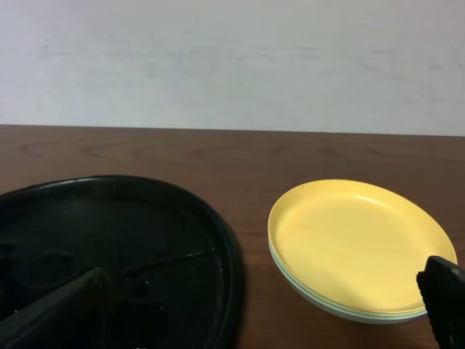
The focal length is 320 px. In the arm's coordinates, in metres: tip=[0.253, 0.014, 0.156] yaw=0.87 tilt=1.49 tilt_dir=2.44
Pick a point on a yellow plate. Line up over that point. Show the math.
Yellow plate: at (354, 237)
Going straight down, the gripper lands: below the picture
Gap right in the picture ≈ 0.105 m
Gap up in the picture ≈ 0.204 m
Picture right, in the arm's axes = (cos(yaw), sin(yaw)) = (cos(0.87), sin(0.87)) = (0.645, 0.764)
Picture up, in the arm's axes = (-sin(yaw), cos(yaw)) = (-0.764, 0.645)
Move = gap right × picture right + gap up × picture up = 0.105 × (0.645, 0.764) + 0.204 × (-0.764, 0.645) = (-0.088, 0.212) m
Goal = tip + move = (0.253, 0.014) + (-0.088, 0.212) = (0.165, 0.226) m
Distance to move = √((-0.088)² + 0.212²) = 0.230 m
Lined up already (within 0.02 m)? 0.230 ≥ 0.02, so no
